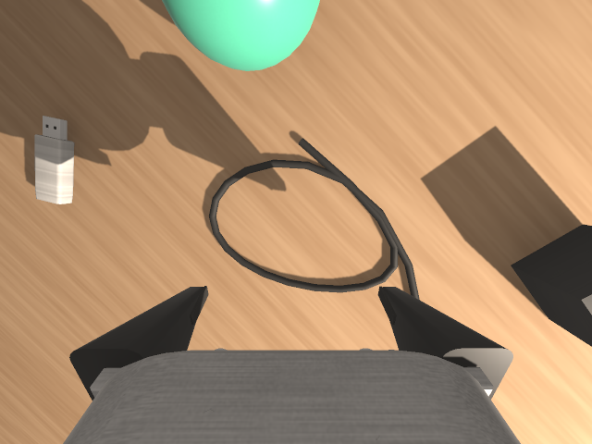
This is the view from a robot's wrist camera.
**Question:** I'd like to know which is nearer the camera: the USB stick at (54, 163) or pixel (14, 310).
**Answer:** Closer: the USB stick at (54, 163)

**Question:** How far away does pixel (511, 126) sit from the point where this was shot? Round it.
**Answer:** That's 13 cm.

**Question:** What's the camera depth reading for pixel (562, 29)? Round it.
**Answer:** About 12 cm from the camera.

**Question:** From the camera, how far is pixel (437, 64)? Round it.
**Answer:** It's roughly 13 cm from the lens.

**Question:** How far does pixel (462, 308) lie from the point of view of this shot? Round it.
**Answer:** Maybe 15 cm.

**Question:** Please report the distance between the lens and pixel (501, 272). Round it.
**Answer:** It's about 14 cm away.

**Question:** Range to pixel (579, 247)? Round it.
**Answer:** The camera is 12 cm from pixel (579, 247).

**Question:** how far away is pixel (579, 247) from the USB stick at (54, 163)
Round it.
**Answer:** approx 29 cm

